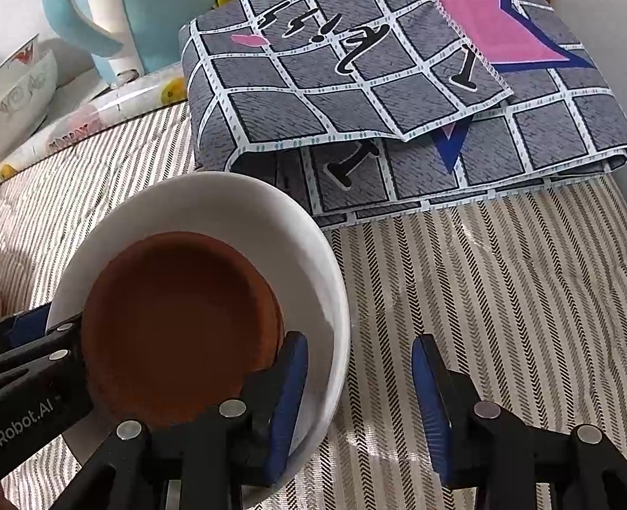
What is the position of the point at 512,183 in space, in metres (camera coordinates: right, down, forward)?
(0.110, -0.040, 0.169)

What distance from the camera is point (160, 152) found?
0.233 metres

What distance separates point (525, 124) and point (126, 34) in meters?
0.306

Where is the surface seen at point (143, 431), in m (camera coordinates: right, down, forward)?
(-0.042, 0.041, 0.068)

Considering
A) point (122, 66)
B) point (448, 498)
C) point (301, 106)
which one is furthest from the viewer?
point (122, 66)

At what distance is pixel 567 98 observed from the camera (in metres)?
0.145

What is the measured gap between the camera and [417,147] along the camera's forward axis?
0.176 meters

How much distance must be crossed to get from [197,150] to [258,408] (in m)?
0.130

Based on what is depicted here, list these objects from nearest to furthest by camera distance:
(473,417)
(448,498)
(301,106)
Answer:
(473,417) → (448,498) → (301,106)

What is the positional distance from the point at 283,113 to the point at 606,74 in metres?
0.357

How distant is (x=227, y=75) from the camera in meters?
0.154

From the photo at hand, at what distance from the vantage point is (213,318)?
0.386 ft

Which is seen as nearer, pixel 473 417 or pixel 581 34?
pixel 473 417

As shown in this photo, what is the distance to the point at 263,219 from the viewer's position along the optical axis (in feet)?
0.409

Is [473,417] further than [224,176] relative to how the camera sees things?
No

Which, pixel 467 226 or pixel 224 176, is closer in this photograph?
pixel 224 176

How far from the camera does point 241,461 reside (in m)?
0.064

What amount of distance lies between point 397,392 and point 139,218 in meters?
0.130

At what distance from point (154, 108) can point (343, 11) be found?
171mm

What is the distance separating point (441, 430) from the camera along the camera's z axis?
0.234 feet

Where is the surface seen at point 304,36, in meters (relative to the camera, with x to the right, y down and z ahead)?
(-0.010, -0.134, 0.186)

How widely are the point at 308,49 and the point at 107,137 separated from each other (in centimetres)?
19.8

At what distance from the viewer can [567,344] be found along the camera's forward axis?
0.423 ft
